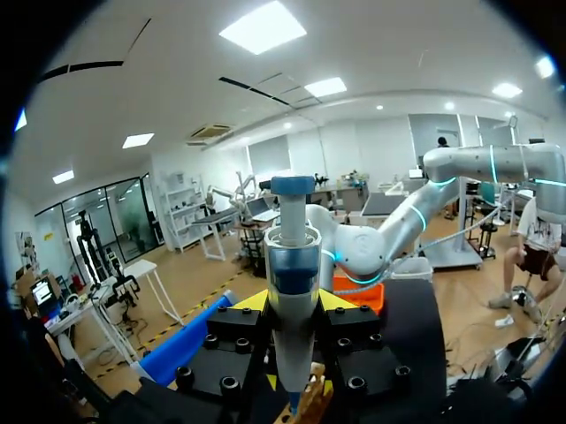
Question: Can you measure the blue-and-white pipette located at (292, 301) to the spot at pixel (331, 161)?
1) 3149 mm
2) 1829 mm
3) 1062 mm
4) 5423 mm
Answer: 4)

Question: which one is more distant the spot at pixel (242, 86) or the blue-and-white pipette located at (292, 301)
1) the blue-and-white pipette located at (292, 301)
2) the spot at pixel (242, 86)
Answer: 2)

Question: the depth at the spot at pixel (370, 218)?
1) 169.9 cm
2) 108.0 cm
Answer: 1)

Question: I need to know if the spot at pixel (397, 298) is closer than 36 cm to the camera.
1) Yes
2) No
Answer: 2)

